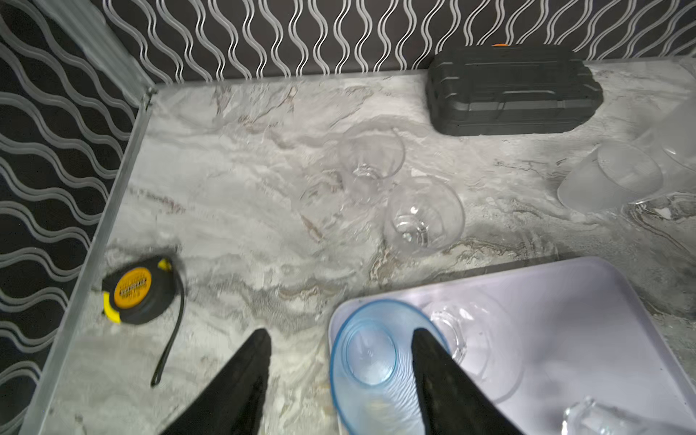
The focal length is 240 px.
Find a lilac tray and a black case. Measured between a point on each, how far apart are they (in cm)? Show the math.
Lilac tray: at (595, 348), depth ≈ 28.4 cm
Black case: at (520, 89), depth ≈ 37.1 cm
Gap across the image ≈ 32.2 cm
Depth gap = 37.1 - 28.4 = 8.7 cm
Distance = √(gap across the image² + depth gap²) = √(32.2² + 8.7²) = 33.4 cm
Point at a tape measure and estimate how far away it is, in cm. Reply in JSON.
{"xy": [141, 289], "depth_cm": 28.2}
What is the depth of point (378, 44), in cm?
47.5
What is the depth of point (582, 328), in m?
0.29
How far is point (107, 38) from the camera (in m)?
0.42
